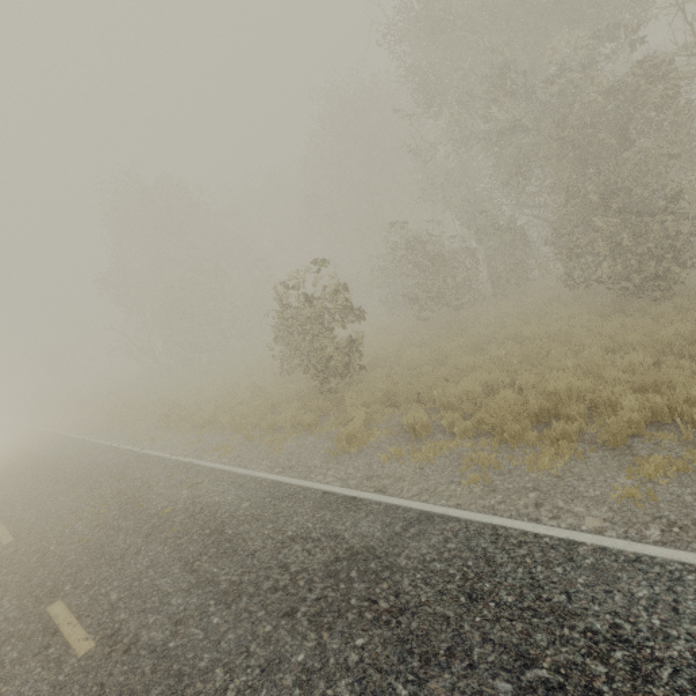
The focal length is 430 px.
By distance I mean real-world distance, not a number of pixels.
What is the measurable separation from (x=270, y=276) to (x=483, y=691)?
97.5 feet

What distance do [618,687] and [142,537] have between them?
6.27 meters

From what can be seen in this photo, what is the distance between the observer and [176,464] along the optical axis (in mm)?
9956

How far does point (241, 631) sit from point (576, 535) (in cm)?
348

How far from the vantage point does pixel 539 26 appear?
16.4 m

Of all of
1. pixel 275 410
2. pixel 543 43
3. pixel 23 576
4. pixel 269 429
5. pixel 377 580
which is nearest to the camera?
pixel 377 580

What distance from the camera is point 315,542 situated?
5.37 meters

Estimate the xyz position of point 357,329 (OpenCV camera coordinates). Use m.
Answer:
(0.44, -0.98, 23.45)

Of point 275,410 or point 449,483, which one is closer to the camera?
point 449,483

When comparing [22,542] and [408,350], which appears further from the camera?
[408,350]

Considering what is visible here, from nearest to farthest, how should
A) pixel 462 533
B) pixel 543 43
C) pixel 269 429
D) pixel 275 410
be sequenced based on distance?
pixel 462 533 < pixel 269 429 < pixel 275 410 < pixel 543 43

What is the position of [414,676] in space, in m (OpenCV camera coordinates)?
(0.50, 2.51, 3.29)

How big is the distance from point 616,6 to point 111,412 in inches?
985

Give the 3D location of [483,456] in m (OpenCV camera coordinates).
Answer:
(1.98, 1.62, 6.54)

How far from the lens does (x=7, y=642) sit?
4837mm

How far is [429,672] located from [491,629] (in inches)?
25.1

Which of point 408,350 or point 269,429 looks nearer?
point 269,429

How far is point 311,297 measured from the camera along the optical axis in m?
11.3

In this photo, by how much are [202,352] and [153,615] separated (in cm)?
2636

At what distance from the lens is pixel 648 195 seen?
1293 centimetres

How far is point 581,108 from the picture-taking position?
13.6m

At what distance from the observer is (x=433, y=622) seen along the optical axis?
376cm

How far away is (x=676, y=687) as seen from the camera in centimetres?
285
